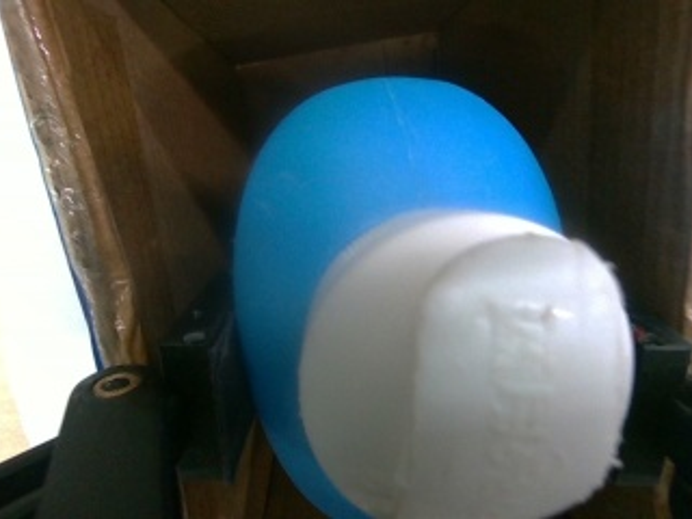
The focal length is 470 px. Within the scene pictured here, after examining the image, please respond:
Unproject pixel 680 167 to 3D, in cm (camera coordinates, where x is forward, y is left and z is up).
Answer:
(7.5, -5.5, 1.5)

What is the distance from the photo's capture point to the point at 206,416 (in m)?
0.071

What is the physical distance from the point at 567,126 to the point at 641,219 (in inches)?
1.29

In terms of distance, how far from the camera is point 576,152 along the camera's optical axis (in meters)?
0.103

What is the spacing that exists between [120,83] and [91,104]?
0.013 meters

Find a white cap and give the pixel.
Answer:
(383, 249)

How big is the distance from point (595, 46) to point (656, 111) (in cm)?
2.4

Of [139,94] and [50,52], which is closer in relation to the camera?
[50,52]

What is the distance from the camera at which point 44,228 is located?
0.228m

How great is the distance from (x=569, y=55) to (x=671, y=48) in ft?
0.112

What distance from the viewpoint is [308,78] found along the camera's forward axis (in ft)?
0.706

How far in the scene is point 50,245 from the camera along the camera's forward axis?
9.04 inches

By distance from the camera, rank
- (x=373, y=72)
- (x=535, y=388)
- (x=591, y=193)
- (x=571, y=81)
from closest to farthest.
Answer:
1. (x=535, y=388)
2. (x=591, y=193)
3. (x=571, y=81)
4. (x=373, y=72)

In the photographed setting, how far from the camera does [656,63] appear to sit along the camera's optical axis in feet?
0.254

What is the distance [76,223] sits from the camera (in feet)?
0.222

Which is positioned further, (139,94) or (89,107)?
(139,94)

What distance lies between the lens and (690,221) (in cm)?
7.5

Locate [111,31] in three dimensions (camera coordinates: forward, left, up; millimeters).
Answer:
(80, 40, 39)
